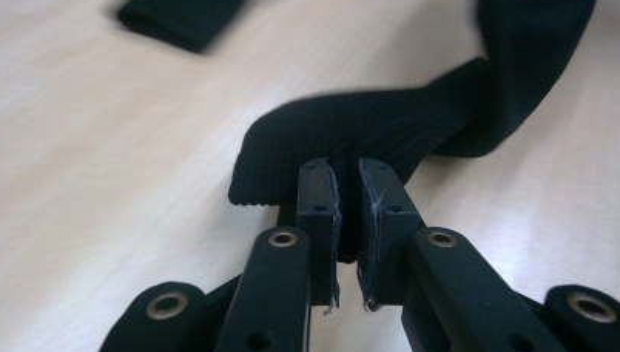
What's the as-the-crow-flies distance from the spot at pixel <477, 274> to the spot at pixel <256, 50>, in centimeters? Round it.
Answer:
19
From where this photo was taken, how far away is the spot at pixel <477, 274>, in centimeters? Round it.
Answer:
6
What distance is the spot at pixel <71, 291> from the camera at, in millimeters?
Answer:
131
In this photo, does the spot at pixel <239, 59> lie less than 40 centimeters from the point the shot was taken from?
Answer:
yes
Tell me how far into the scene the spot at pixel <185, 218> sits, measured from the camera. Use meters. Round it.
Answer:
0.15
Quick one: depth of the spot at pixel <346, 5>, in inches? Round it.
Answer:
9
